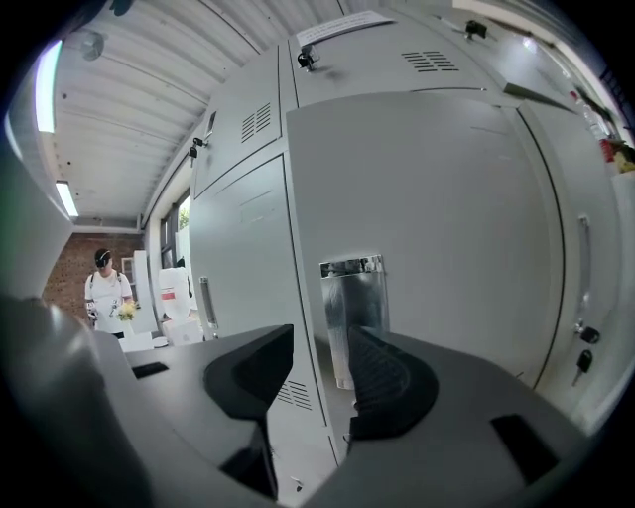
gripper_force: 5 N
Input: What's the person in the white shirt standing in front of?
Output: a brick wall
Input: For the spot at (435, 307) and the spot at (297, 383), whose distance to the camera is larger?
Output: the spot at (297, 383)
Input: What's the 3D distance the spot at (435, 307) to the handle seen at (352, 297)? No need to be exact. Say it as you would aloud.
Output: seventy-eight millimetres
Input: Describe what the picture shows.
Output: A wrist camera view of a two-jaw gripper in front of light grey metal lockers with keys in their locks, with a person in a white shirt in the background.
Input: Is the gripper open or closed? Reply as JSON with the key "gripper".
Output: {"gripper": "open"}
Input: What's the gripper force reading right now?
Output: 5 N
